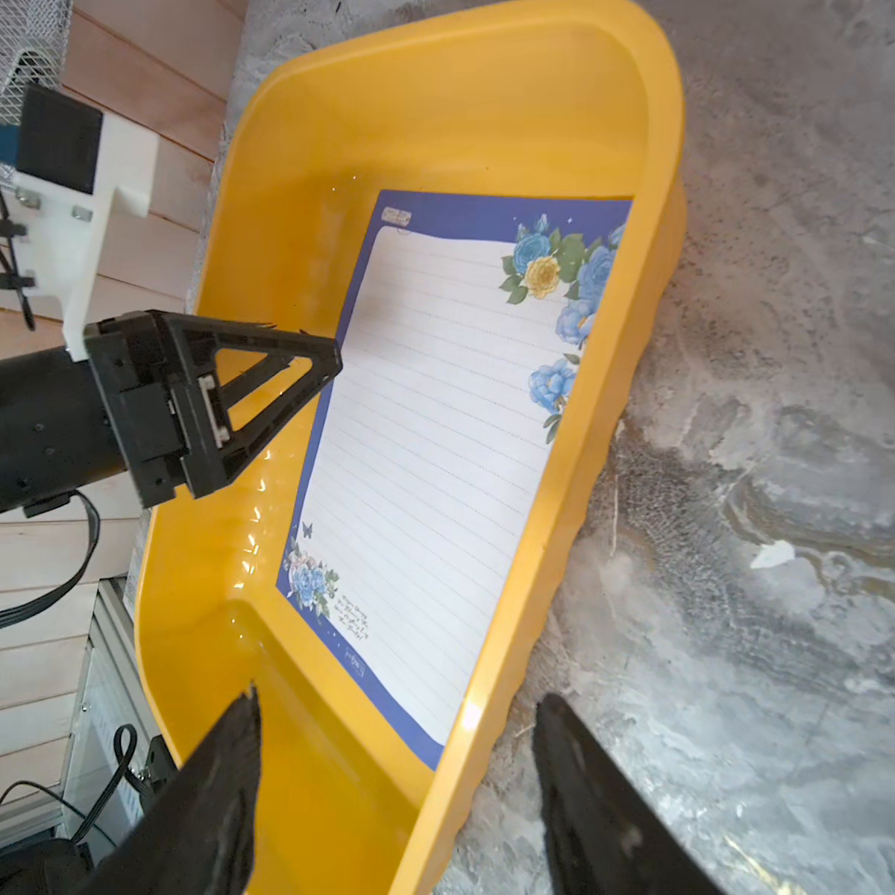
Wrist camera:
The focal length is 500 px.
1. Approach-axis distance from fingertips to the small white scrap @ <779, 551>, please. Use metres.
around 0.07 m
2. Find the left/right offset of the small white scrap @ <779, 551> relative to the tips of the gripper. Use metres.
right 0.12 m
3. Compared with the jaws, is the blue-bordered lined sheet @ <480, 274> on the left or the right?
right
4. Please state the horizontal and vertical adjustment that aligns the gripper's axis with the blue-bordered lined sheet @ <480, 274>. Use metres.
right 0.04 m; up 0.05 m
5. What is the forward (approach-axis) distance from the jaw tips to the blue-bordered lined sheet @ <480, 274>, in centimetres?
around 19 cm
